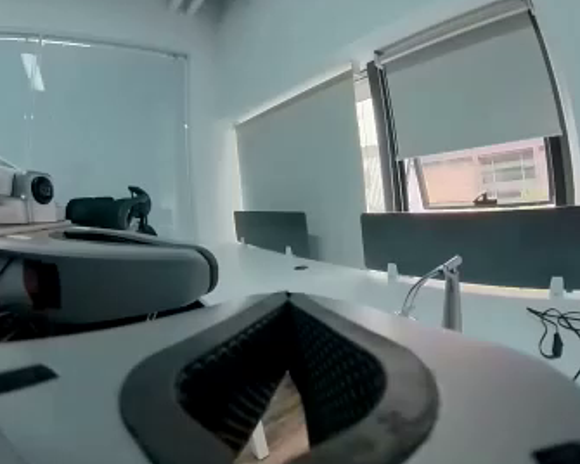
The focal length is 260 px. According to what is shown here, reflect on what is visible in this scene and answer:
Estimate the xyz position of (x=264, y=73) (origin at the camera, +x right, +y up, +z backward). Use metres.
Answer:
(-0.175, 1.006, -1.465)

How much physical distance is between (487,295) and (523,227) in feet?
0.771

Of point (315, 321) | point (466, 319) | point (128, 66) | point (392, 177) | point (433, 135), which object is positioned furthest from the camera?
point (128, 66)

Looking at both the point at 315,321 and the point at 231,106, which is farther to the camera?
the point at 231,106

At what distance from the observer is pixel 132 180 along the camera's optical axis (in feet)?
5.644

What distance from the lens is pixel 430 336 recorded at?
0.077 meters

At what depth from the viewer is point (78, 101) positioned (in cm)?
138.4

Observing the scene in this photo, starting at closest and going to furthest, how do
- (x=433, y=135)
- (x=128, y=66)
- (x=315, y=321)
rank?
(x=315, y=321), (x=433, y=135), (x=128, y=66)

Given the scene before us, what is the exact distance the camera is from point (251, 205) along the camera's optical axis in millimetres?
2081

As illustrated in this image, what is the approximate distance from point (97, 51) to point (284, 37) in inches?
56.06

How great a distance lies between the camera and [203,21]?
5.823 feet

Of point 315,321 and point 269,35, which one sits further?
point 269,35

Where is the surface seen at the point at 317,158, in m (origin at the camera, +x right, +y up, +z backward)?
(0.160, 0.418, -1.445)

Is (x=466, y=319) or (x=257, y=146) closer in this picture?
(x=466, y=319)

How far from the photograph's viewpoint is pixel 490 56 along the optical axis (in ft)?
2.331

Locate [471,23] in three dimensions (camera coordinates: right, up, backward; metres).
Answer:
(0.742, 0.791, -0.692)

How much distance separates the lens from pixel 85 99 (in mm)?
1409

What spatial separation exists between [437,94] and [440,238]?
0.632 metres

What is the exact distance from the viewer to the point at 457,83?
846mm

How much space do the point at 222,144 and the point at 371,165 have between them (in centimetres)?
135.7

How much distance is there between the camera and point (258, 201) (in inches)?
78.22

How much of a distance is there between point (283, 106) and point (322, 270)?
3.570ft

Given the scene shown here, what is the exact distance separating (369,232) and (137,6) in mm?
2403
